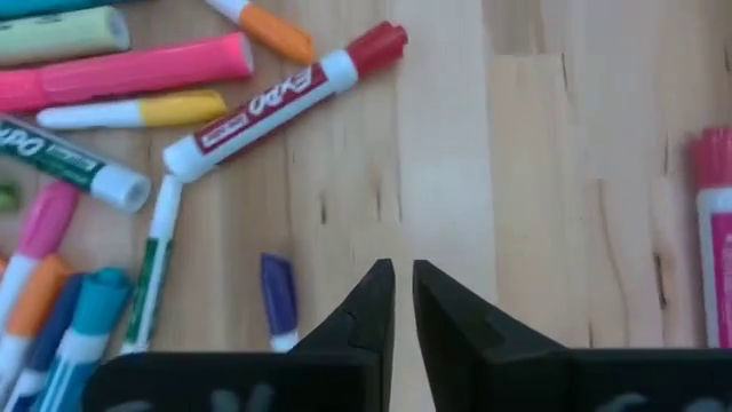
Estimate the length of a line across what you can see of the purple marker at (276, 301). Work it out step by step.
Real span ≈ 1.4 cm
Edges: (264, 303), (295, 300)
Span in pixels = √((295 - 264)² + (303 - 300)²) = 31 px
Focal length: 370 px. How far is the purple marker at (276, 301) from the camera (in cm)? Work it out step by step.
Depth = focal length × real span / span in pixels = 370 × 1.4 / 31 = 16.7 cm
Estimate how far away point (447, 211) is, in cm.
17.9
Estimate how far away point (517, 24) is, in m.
0.181
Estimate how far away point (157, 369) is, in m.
0.035
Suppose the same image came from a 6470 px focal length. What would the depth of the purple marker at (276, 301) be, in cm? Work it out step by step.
Depth = focal length × real span / span in pixels = 6470 × 1.4 / 31 = 292.2 cm
